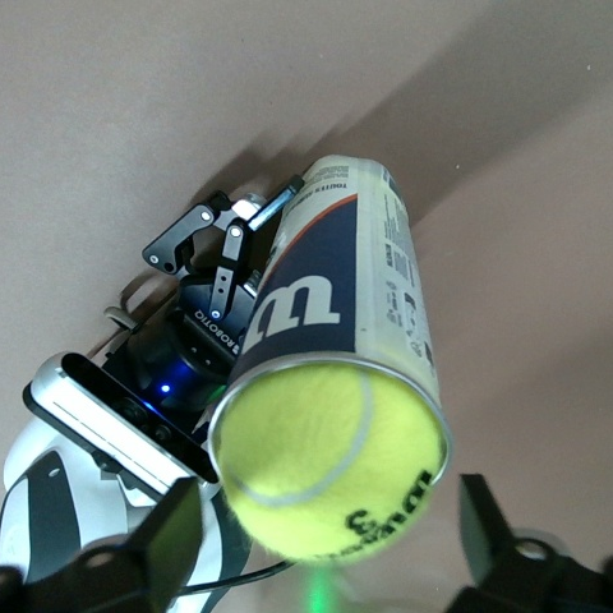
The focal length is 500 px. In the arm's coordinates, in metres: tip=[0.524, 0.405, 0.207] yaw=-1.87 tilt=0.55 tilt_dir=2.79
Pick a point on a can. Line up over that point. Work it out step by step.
Can: at (341, 248)
Spot straight below the gripper: (330, 488)
Error right in the image: about 0.001 m
Error up in the image: about 0.043 m
Image right, in the arm's axes = (cos(yaw), sin(yaw)) = (cos(-1.87), sin(-1.87)) = (-0.295, -0.956)
Image up, in the arm's axes = (-sin(yaw), cos(yaw)) = (0.956, -0.295)
Move = error right * image right + error up * image up = 0.001 * (-0.295, -0.956) + 0.043 * (0.956, -0.295) = (0.041, -0.014) m
New position = tip + move = (0.524, 0.405) + (0.041, -0.014) = (0.565, 0.391) m
Distance to move = sqrt(0.041^2 + (-0.014)^2) = 0.043 m
Lined up before the move (within 0.02 m)? 0.043 >= 0.02, so no
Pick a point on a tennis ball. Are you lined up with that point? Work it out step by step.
Tennis ball: at (327, 450)
Spot straight below the gripper: (330, 488)
Error right in the image: about 0.001 m
Error up in the image: about 0.025 m
Image right, in the arm's axes = (cos(yaw), sin(yaw)) = (cos(-1.87), sin(-1.87)) = (-0.295, -0.956)
Image up, in the arm's axes = (-sin(yaw), cos(yaw)) = (0.956, -0.295)
Move = error right * image right + error up * image up = 0.001 * (-0.295, -0.956) + 0.025 * (0.956, -0.295) = (0.024, -0.008) m
New position = tip + move = (0.524, 0.405) + (0.024, -0.008) = (0.548, 0.397) m
Distance to move = sqrt(0.024^2 + (-0.008)^2) = 0.025 m
Lined up (within 0.02 m)? 0.025 >= 0.02, so no
